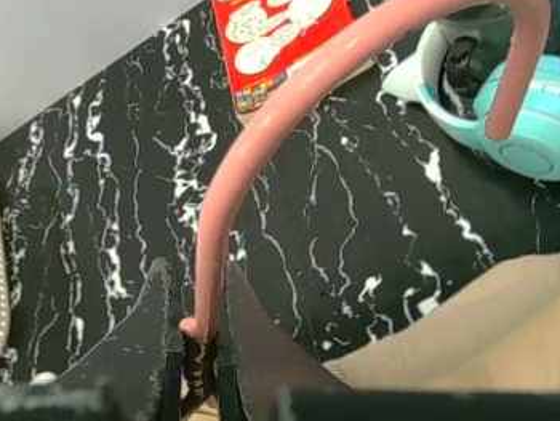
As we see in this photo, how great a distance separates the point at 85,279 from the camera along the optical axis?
632mm

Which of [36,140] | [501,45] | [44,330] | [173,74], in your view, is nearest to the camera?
[501,45]

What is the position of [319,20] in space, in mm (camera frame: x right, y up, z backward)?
(35, 176, -584)

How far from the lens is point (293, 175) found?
549 millimetres

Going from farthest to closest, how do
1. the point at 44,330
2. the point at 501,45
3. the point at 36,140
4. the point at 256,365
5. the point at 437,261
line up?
the point at 36,140, the point at 44,330, the point at 437,261, the point at 501,45, the point at 256,365

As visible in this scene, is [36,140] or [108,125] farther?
[36,140]

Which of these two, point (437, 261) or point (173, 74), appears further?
point (173, 74)

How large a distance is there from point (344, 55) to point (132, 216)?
56.6 centimetres

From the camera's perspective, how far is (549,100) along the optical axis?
37.8 cm

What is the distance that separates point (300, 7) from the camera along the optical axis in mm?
603

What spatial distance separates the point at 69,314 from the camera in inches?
24.50

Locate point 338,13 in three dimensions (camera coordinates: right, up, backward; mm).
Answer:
(52, 179, -575)

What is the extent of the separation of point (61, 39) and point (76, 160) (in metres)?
0.147

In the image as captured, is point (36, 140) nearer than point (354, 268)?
No

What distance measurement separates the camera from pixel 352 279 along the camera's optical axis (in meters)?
0.481

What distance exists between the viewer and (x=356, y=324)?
46.5cm

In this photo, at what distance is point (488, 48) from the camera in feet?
1.368

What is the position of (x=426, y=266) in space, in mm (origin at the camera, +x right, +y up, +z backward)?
(102, -39, -456)

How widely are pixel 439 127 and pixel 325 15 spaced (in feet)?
0.542

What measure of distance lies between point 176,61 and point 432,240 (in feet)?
1.243

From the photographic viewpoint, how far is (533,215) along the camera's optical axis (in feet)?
1.422

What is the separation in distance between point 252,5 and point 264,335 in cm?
58.5

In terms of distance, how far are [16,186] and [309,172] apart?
42.6cm
